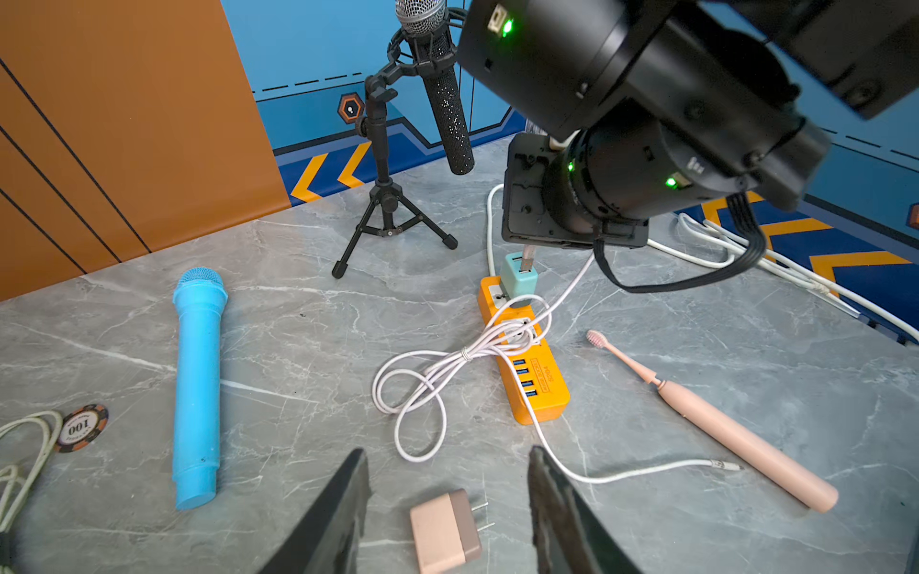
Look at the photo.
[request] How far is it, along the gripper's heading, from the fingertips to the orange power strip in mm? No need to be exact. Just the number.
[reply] 184
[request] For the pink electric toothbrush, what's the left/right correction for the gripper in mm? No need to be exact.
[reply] right by 280
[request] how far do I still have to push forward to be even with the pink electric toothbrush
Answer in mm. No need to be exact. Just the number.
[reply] 124
